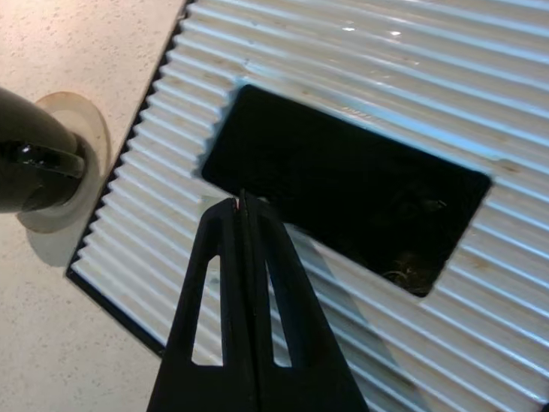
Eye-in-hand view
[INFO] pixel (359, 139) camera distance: 12.5 centimetres
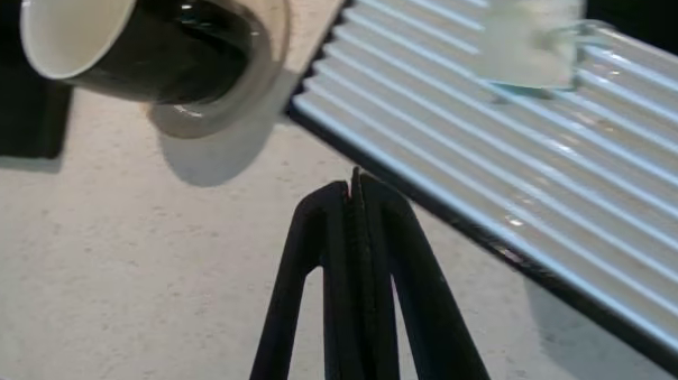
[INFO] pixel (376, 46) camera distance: 18.2 centimetres
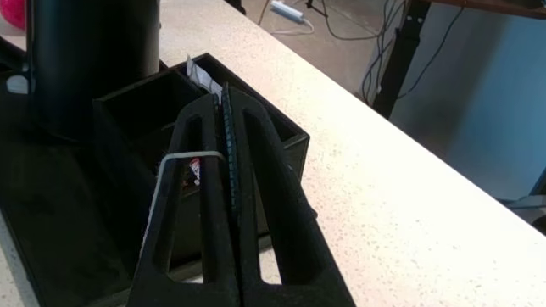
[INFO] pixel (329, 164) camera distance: 57.7 centimetres
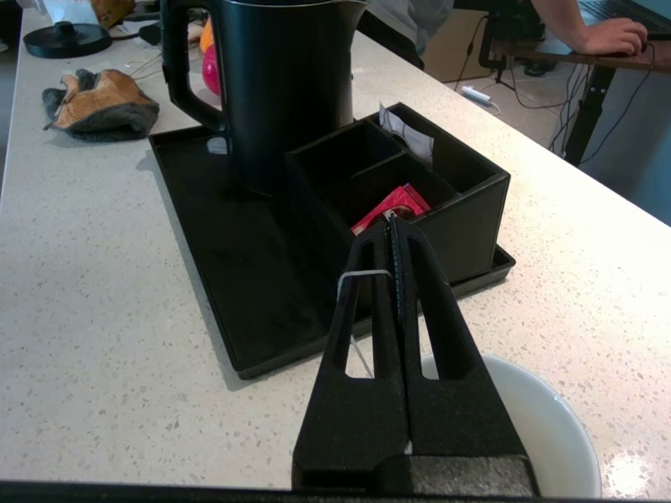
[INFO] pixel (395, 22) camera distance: 105.0 centimetres
